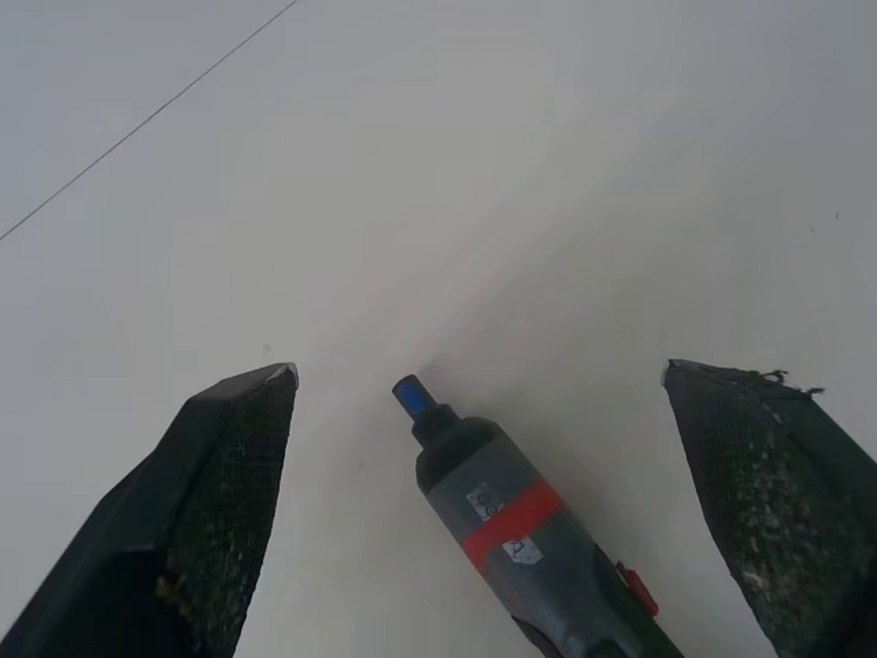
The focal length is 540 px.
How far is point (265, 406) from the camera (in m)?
0.085
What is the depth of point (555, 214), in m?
0.205
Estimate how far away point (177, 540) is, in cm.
5.7
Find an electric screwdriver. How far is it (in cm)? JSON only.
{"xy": [577, 603], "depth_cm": 14.0}
